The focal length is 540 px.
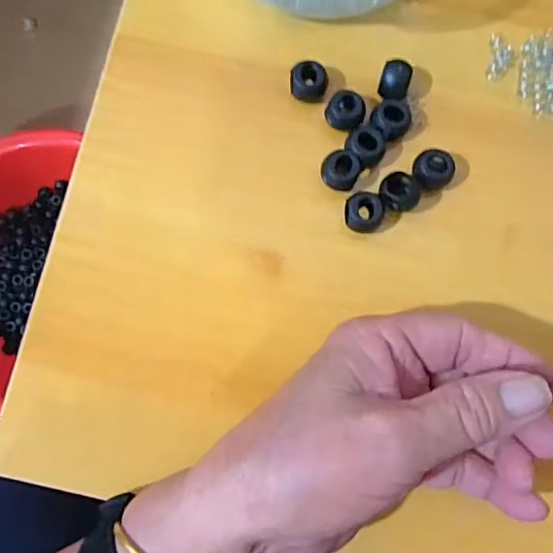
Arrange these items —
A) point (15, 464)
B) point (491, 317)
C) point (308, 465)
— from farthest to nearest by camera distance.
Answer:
point (491, 317) > point (15, 464) > point (308, 465)

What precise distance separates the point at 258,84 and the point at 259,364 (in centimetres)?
12.8

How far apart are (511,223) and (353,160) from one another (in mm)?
76

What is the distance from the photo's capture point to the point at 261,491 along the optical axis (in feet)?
0.527

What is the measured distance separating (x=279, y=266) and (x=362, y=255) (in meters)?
0.036

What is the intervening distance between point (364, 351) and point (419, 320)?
0.027 m

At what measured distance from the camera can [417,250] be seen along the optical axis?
0.236 metres

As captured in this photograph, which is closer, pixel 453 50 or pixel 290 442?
pixel 290 442

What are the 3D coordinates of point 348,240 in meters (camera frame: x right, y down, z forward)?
(0.032, -0.016, 0.239)

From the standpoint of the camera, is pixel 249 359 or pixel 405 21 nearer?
pixel 249 359

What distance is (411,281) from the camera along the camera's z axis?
0.767 feet

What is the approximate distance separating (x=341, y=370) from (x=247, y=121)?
130 millimetres

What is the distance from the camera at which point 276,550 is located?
0.567ft

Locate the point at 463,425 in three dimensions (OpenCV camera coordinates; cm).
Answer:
(5.6, 4.5, 16.4)

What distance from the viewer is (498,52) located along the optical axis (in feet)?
0.824

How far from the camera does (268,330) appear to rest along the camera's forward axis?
229 millimetres

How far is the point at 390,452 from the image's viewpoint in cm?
15.5

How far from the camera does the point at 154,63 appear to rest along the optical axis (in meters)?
0.250

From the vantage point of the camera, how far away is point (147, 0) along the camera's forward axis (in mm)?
255

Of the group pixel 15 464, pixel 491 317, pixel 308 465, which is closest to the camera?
pixel 308 465

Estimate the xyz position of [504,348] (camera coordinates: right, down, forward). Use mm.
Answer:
(80, 25, 191)

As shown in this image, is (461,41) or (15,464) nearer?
(15,464)

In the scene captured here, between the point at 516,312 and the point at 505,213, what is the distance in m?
0.044
